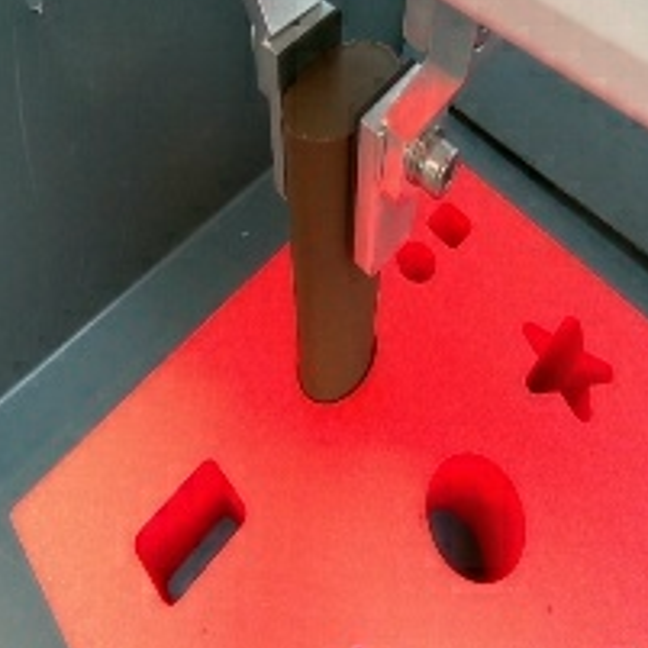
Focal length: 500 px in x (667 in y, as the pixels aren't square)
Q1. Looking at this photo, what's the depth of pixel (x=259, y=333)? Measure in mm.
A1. around 206mm

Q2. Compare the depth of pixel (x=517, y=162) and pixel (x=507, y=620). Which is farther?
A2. pixel (x=517, y=162)

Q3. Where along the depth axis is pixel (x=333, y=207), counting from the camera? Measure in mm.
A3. around 128mm

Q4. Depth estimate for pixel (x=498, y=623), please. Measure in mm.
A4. around 163mm

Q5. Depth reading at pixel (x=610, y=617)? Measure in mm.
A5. around 165mm

